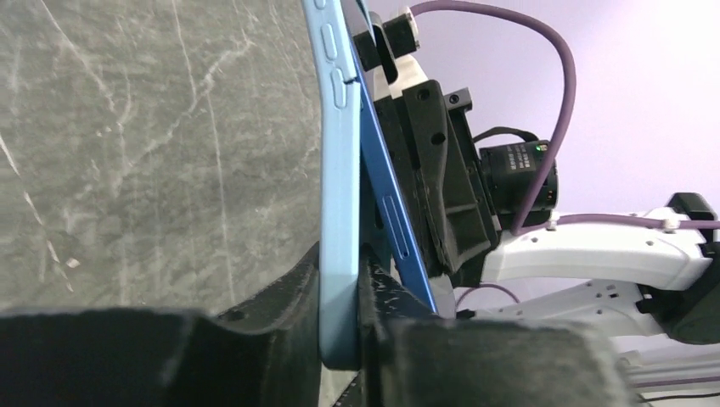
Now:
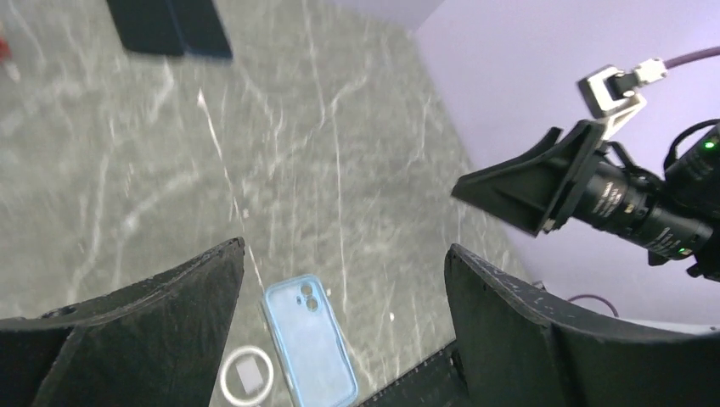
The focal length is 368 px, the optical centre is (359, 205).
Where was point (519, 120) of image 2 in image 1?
hidden
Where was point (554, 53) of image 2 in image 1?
[457, 38]
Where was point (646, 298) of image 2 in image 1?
[527, 285]
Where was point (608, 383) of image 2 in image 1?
on the gripper
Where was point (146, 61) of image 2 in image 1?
out of view
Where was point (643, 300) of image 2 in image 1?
[524, 287]
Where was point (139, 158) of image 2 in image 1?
out of view
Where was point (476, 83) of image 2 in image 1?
hidden
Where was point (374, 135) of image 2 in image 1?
[263, 120]
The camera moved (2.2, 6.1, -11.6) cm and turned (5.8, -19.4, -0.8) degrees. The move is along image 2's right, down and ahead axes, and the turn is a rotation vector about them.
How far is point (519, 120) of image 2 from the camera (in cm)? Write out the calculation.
Same point in image 1: hidden, so can't triangulate
Estimated depth ≈ 80.7 cm
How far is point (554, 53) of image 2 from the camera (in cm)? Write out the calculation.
Same point in image 1: (457, 38)
Lens distortion: small
With the camera's turn undone = (457, 38) rotated by (-5.8, 19.4, 0.8) degrees = (604, 61)
Shift in x = 604 - 554 = 50 px
Pixels from centre = 604 - 359 = 245 px
Depth = (focal length × move right - pixels from centre × move ahead) / shift = (368 × 2.2 - 245 × (-11.6)) / 50 = (809.6 - (-2842)) / 50 = 3651.6 / 50 = 73.0 cm
